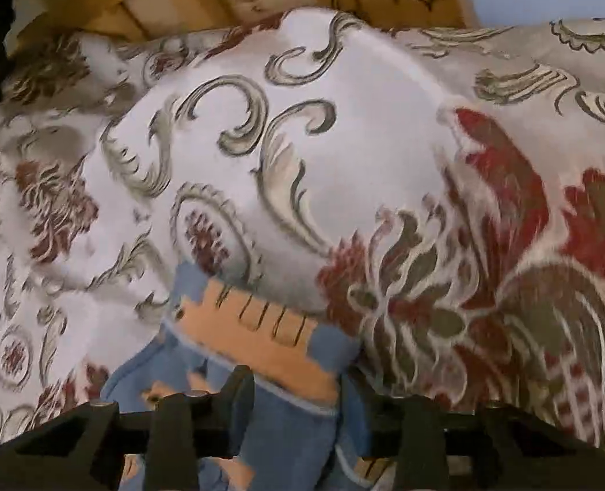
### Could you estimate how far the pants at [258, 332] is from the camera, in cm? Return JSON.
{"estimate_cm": 17}

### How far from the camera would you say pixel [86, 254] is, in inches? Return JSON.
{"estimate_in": 14}

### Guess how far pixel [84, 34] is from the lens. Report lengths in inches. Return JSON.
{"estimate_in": 21}

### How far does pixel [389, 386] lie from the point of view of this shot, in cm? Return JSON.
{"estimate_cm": 15}

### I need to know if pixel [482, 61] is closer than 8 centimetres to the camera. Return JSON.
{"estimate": false}

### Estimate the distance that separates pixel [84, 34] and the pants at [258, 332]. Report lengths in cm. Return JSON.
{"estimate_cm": 60}

